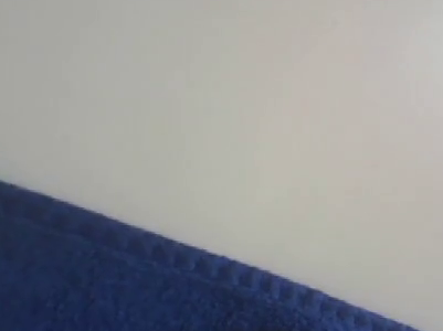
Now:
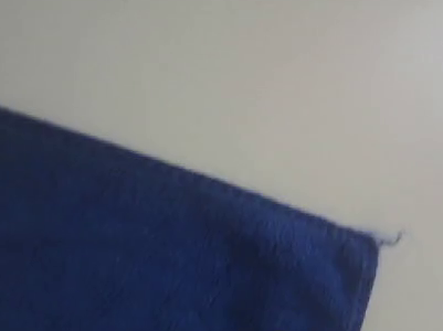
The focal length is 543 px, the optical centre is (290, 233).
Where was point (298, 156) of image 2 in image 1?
[385, 235]
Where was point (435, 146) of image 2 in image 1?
out of view
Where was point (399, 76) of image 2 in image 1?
out of view
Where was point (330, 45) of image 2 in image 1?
out of view
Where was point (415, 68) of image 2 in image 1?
out of view
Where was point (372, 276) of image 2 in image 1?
out of view
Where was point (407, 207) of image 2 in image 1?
out of view
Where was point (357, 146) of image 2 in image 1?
out of view
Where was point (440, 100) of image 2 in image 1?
out of view
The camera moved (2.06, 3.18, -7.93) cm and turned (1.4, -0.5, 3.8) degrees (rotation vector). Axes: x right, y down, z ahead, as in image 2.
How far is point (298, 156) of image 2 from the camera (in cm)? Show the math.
Same point in image 1: (385, 235)
Lens distortion: small
With the camera's turn undone = (385, 235) rotated by (-1.4, 0.5, -3.8) degrees = (390, 242)
Parallax in x = 390 - 298 = 92 px
Pixels from centre = 390 - 290 = 100 px
Depth = (focal length * move right - pixels from centre * move ahead) / parallax = (543 * 2.06 - 100 * (-7.93)) / 92 = (1118.58 - (-793)) / 92 = 1911.58 / 92 = 20.8 cm
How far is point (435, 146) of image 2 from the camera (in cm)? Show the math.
Same point in image 1: out of view, so can't triangulate
Depth ≈ 22.4 cm
